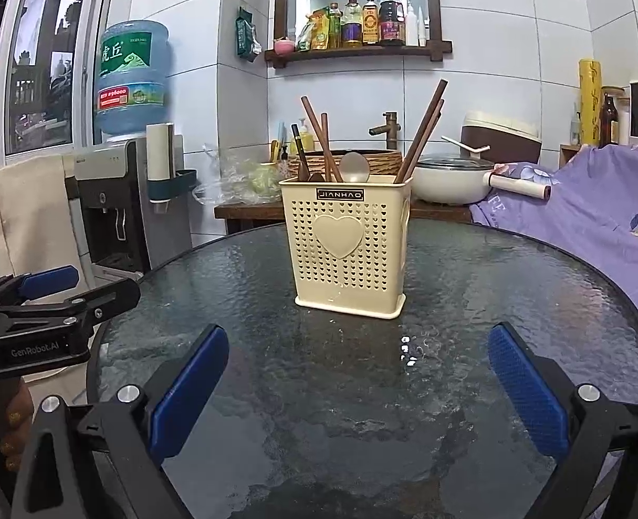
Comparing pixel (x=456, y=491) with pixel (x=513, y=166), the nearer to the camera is pixel (x=456, y=491).
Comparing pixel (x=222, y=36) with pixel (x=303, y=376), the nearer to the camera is pixel (x=303, y=376).
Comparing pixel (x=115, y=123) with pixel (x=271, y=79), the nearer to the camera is pixel (x=115, y=123).
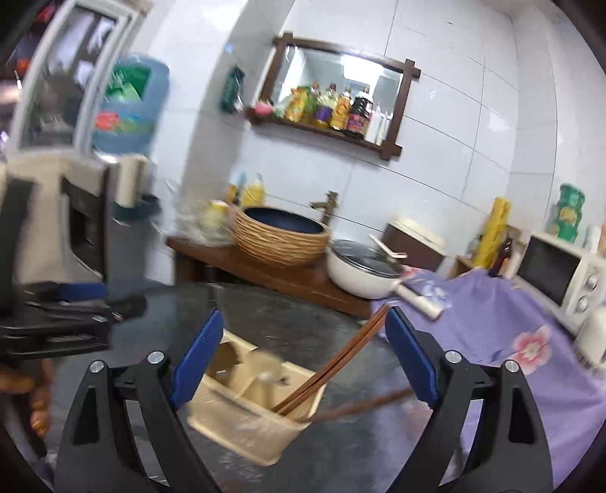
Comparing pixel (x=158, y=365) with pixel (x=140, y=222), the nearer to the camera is pixel (x=158, y=365).
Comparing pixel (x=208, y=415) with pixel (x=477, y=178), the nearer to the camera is pixel (x=208, y=415).
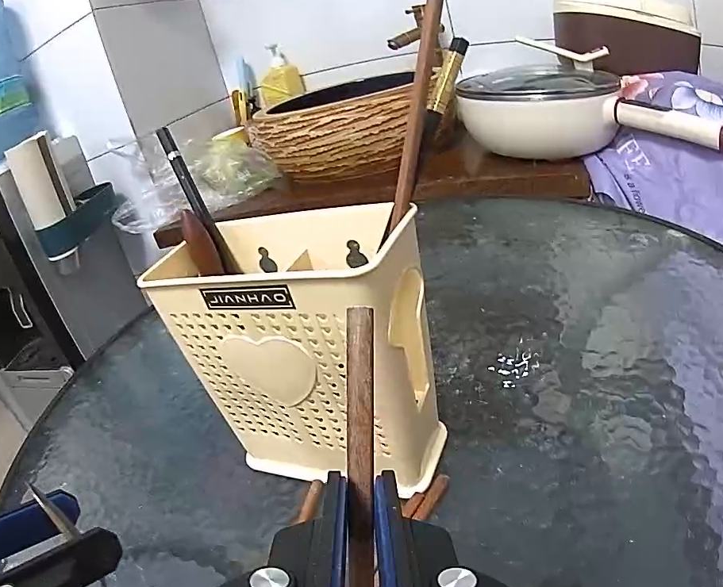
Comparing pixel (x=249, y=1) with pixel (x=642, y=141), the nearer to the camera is pixel (x=642, y=141).
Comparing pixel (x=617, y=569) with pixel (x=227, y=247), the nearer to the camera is pixel (x=617, y=569).
